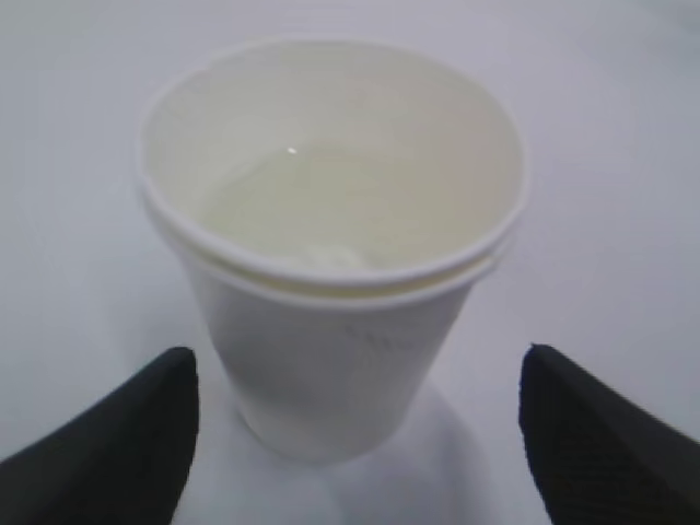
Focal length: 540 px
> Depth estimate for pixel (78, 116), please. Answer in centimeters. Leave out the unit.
24.2
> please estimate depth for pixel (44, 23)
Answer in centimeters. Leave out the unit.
30.8
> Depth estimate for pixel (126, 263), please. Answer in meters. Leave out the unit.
0.181
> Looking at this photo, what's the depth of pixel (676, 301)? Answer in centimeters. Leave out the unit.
18.1
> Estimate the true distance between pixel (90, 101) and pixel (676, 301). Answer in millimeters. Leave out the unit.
255
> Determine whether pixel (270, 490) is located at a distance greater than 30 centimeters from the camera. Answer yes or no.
No
